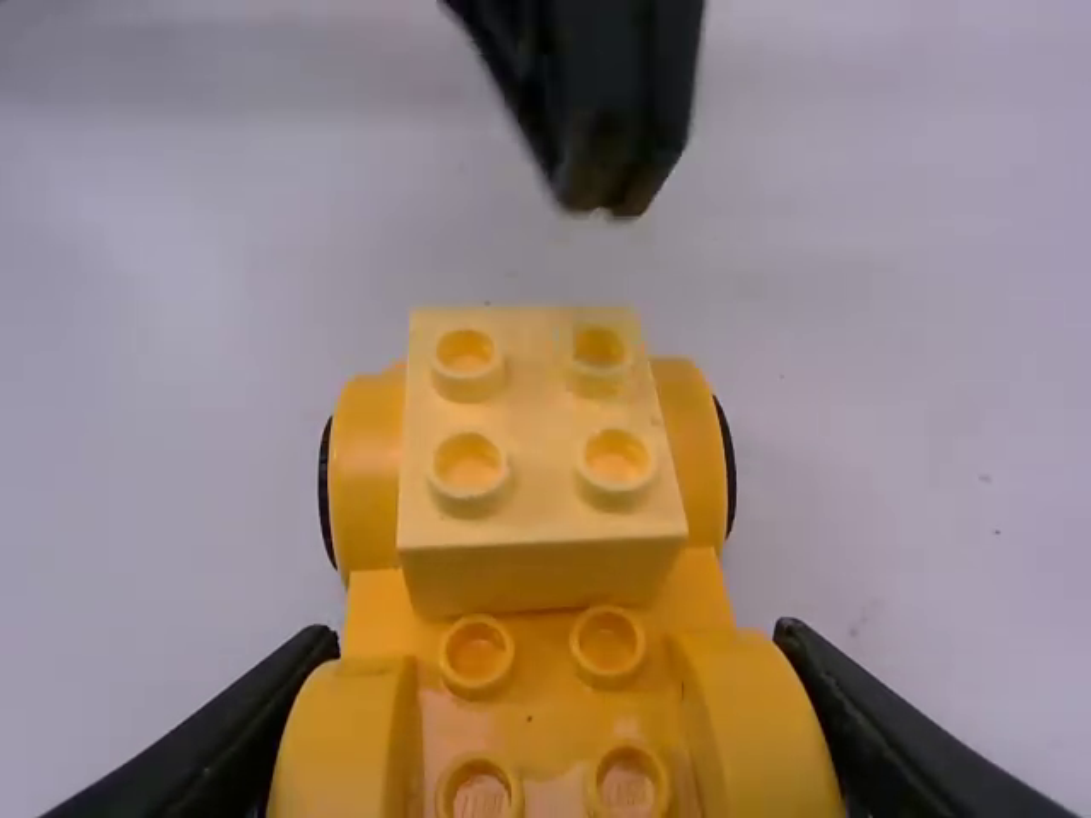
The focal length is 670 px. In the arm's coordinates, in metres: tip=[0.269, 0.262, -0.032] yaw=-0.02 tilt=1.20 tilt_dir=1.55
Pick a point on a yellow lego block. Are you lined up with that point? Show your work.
Yellow lego block: pixel (539, 498)
Going straight down, the gripper lands at: (552, 662)
Offset right in the image ≈ -0.001 m
Offset up in the image ≈ 0.008 m
Image right, in the arm's axes = (cos(yaw), sin(yaw)) = (cos(-0.02), sin(-0.02)) = (1.000, -0.020)
Image up, in the arm's axes = (-sin(yaw), cos(yaw)) = (0.020, 1.000)
Move = offset right × image right + offset up × image up = -0.001 × (1.000, -0.020) + 0.008 × (0.020, 1.000) = (-0.001, 0.008) m
Target = tip + move = (0.269, 0.262) + (-0.001, 0.008) = (0.268, 0.270) m
Length of the move = √((-0.001)² + 0.008²) = 0.008 m
Lined up (within 0.02 m)? 0.008 < 0.02, so yes
